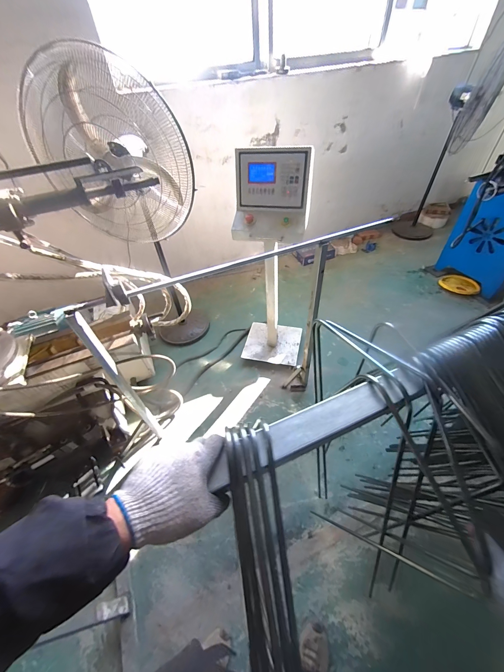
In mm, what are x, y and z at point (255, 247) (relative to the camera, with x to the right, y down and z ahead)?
(34, -849, 2559)

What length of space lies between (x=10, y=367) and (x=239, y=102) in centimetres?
221.7

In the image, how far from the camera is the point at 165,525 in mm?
301

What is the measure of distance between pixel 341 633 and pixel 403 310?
2.07 metres

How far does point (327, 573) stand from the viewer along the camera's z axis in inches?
45.33

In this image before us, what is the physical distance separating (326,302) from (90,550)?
8.719 ft

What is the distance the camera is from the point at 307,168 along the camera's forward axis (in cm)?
119.0

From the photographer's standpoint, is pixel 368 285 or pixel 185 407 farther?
pixel 368 285

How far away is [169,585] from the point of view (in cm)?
115.4

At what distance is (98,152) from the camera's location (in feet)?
4.13

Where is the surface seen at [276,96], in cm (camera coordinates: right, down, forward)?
(18.4, -181.2, 201.1)

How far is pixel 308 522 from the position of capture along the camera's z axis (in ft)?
4.15

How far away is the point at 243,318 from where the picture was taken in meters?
2.36

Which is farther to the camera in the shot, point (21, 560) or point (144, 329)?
point (144, 329)

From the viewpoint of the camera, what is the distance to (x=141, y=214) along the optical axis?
1476mm

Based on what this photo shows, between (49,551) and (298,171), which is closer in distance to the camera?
(49,551)

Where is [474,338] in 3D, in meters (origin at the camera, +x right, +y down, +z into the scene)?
(0.442, 0.004, 0.528)

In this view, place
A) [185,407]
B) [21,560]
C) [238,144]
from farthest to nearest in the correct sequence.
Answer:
[238,144] > [185,407] > [21,560]

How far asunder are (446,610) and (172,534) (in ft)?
4.40

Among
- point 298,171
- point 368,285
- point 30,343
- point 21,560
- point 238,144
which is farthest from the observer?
point 368,285

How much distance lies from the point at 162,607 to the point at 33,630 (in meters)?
1.23

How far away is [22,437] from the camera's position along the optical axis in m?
1.44

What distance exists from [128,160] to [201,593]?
200.4cm
